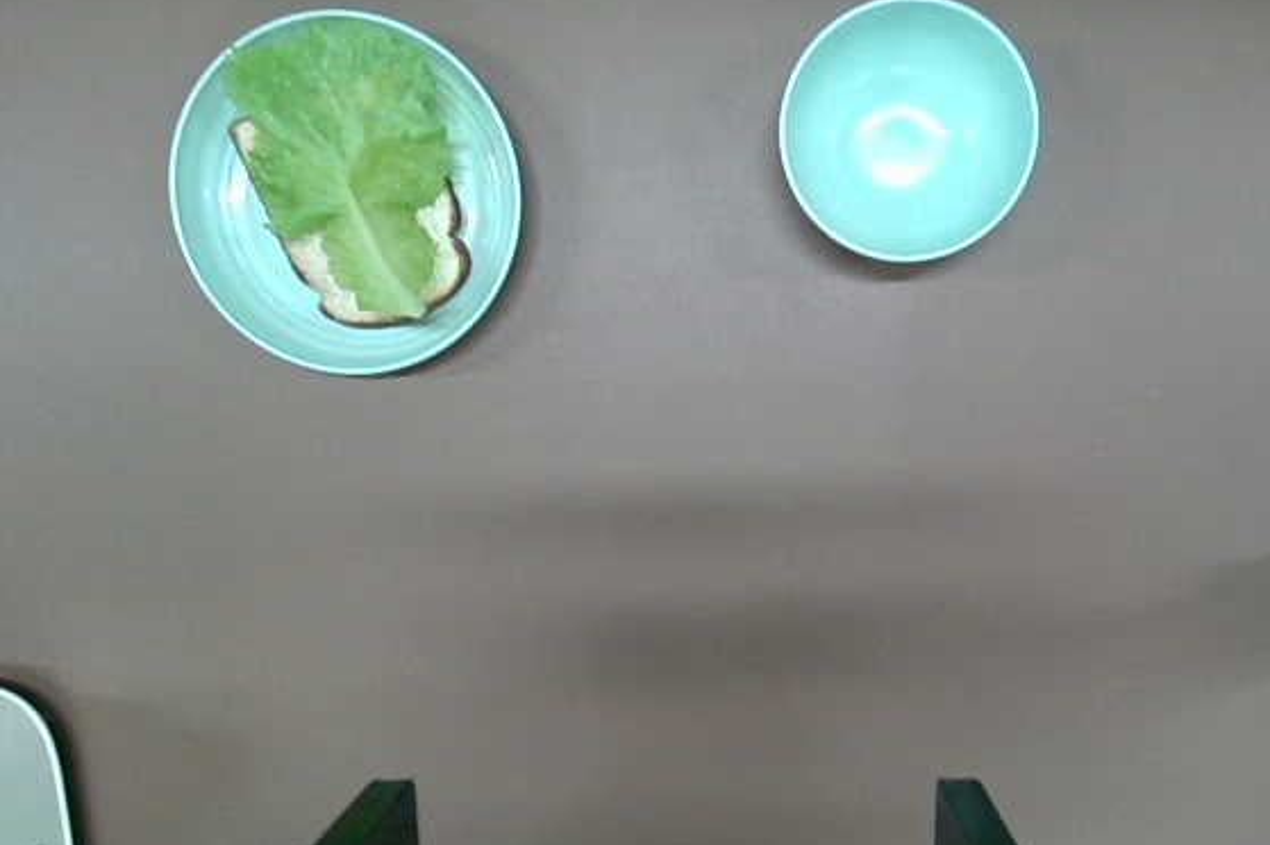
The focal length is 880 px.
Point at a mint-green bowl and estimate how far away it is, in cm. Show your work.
Location: (912, 110)
Endpoints: (780, 128), (1037, 128)
Span in the image = 1037 − 780 = 257 px
Physical span ≈ 13.6 cm
Distance from the camera = focal length × physical span ÷ span in the image = 880 × 13.6 ÷ 257 = 46.6 cm
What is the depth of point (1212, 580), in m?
0.547
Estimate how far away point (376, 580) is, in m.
0.553
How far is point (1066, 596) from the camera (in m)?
0.549
